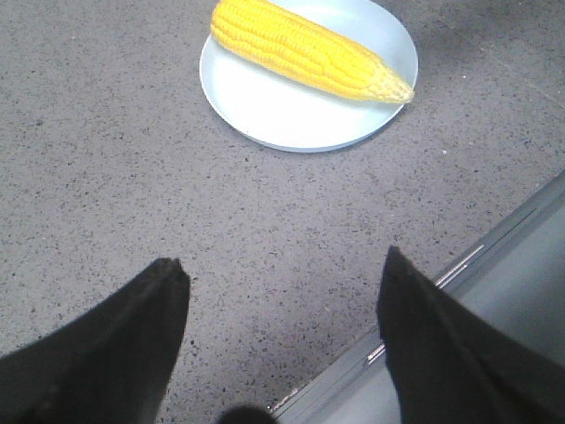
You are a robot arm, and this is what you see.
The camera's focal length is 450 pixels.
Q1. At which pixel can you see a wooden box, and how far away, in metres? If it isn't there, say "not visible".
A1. not visible

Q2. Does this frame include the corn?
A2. Yes

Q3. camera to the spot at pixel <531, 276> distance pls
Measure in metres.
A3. 0.306 m

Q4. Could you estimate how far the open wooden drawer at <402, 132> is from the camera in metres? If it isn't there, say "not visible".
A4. not visible

